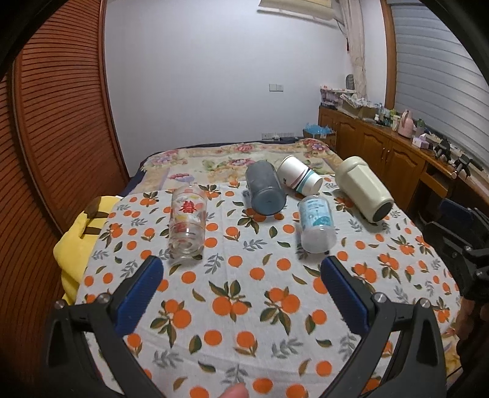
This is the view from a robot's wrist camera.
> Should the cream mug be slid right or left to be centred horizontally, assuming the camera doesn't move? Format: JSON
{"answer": "left"}
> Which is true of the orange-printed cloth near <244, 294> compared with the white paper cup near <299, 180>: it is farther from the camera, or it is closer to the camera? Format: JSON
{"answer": "closer"}
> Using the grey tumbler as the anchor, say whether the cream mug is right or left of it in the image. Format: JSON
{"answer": "right"}
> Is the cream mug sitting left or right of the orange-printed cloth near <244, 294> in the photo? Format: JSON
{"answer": "right"}
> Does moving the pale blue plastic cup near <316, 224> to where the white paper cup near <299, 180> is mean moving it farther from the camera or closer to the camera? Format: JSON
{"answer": "farther"}
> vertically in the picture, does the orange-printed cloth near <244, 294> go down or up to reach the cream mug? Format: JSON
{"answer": "up"}
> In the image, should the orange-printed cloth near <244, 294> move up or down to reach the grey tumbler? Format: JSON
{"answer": "up"}
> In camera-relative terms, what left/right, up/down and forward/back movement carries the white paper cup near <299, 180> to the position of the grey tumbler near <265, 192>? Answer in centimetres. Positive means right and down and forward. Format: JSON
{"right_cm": -7.8, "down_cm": 2.9, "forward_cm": -5.3}
